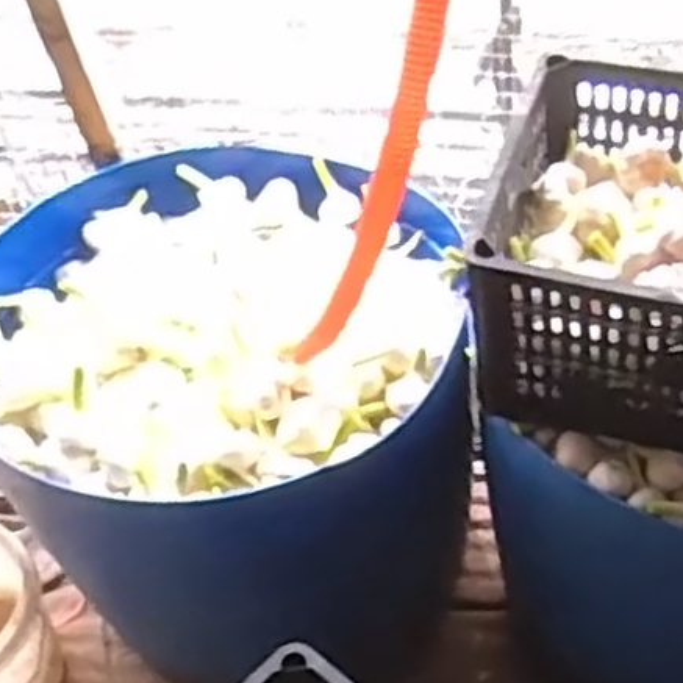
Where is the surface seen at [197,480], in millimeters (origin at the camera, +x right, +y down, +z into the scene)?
(-154, 155, 1160)

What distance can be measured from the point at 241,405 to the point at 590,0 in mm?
1529

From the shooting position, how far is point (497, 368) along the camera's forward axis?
101.6 centimetres

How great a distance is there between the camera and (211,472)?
116.6 centimetres

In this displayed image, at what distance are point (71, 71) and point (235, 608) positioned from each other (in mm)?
668

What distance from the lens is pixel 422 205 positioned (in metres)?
1.339

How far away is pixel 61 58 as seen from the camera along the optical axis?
1.345 m

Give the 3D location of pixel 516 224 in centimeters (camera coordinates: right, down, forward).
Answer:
(17.6, -11.5, 104.8)

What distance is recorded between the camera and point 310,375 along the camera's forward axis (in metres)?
1.219

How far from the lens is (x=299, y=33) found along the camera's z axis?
238.6 cm

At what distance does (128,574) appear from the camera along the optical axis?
1.282 meters

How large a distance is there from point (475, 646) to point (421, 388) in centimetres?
47.0

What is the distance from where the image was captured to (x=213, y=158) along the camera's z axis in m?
1.435

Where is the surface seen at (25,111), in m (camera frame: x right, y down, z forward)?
(-0.652, -0.468, 2.469)

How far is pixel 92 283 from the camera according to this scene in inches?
54.90

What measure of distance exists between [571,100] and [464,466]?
0.535m
